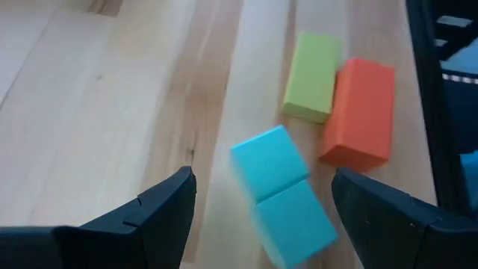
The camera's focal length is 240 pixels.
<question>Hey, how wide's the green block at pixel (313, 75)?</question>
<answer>about 3.0 centimeters</answer>
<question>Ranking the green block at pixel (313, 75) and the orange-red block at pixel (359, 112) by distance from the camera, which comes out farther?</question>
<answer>the green block</answer>
